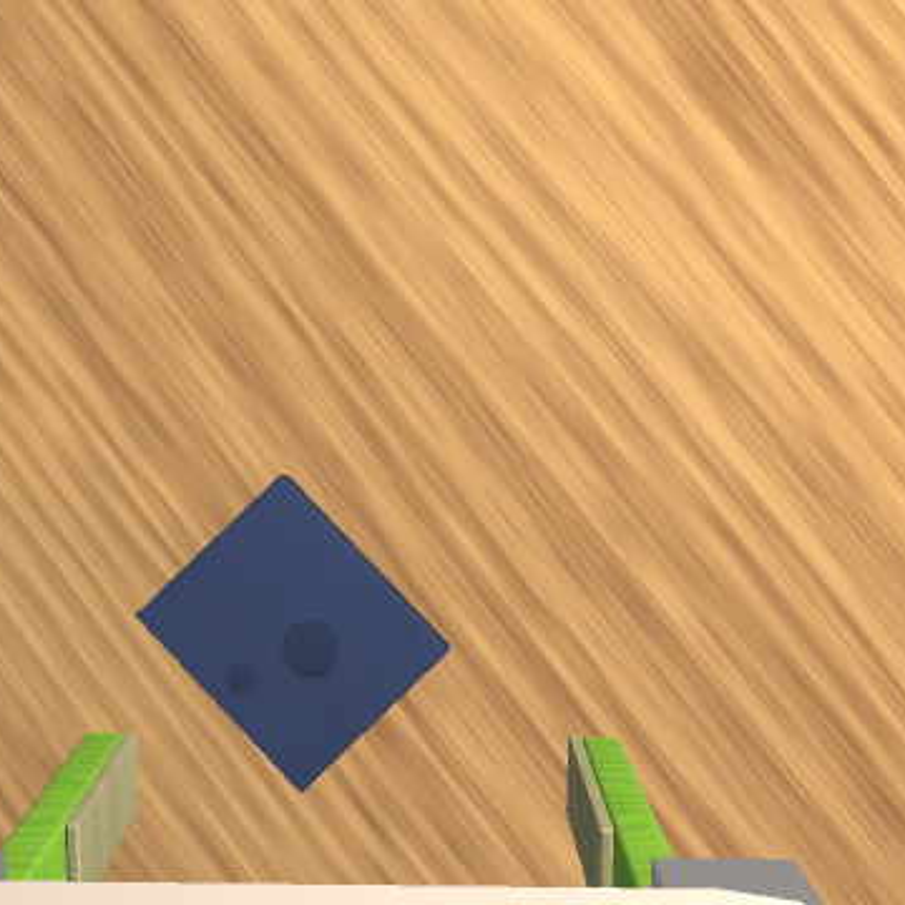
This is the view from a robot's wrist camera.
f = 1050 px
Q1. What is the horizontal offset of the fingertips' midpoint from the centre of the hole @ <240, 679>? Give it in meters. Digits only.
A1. 0.04

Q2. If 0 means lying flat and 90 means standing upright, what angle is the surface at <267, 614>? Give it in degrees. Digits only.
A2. 0

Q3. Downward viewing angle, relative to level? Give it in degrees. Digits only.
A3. 88

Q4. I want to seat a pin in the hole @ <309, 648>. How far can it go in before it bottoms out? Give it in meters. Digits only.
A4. 0.01

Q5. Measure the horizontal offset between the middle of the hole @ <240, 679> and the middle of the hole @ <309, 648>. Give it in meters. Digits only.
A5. 0.02

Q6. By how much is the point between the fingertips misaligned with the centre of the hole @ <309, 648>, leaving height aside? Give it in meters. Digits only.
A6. 0.02

